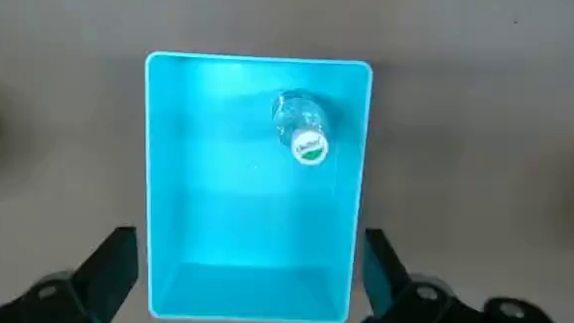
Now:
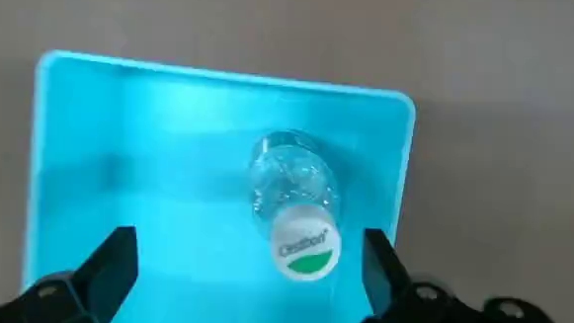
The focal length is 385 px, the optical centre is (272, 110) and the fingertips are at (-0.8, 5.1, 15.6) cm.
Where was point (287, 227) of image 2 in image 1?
[299, 137]
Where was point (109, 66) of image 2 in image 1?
[181, 58]
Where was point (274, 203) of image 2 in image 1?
[291, 129]
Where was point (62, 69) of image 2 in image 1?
[157, 62]
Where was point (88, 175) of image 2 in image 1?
[174, 129]
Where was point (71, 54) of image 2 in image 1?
[163, 53]
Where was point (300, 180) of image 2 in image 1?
[306, 117]
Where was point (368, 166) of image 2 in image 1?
[346, 110]
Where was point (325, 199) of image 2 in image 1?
[319, 124]
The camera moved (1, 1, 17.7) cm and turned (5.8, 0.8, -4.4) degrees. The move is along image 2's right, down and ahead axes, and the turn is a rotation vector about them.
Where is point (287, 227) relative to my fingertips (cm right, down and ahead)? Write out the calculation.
In image 1: (299, 137)
Lens distortion: small
Corrected for the turn = (299, 137) rotated by (-5.8, -0.8, 4.4) degrees = (290, 178)
Parallax in y = 178 - 227 = -49 px
Pixels from centre = 178 - 110 = 68 px
Depth = (focal length × move down - pixels from centre × move ahead) / parallax = (385 × 1 - 68 × 17.7) / (-49) = (385 - 1203.6) / (-49) = -818.6 / (-49) = 16.7 cm
Right of the camera = (x - centre x) × depth / focal length = (287 - 272) × 16.7 / 385 = 0.7 cm
Down from the camera = (y - centre y) × depth / focal length = (227 - 110) × 16.7 / 385 = 5.1 cm
Offset = (right, down, depth) - fingertips = (0.7, 5.1, 16.7) - (-0.8, 5.1, 15.6) = (1.5, 0.0, 1.1) cm
Is that point where the fingertips would close? maybe
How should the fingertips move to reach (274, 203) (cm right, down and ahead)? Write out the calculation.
In image 1: (291, 129)
Lens distortion: small
Corrected for the turn = (291, 129) rotated by (-5.8, -0.8, 4.4) degrees = (283, 170)
Parallax in y = 170 - 203 = -33 px
Pixels from centre = 170 - 110 = 60 px
Depth = (focal length × move down - pixels from centre × move ahead) / parallax = (385 × 1 - 60 × 17.7) / (-33) = (385 - 1062) / (-33) = -677 / (-33) = 20.5 cm
Right of the camera = (x - centre x) × depth / focal length = (274 - 272) × 20.5 / 385 = 0.1 cm
Down from the camera = (y - centre y) × depth / focal length = (203 - 110) × 20.5 / 385 = 5.0 cm
Offset = (right, down, depth) - fingertips = (0.1, 5.0, 20.5) - (-0.8, 5.1, 15.6) = (0.9, -0.1, 4.9) cm
Is that point where the fingertips would close? no
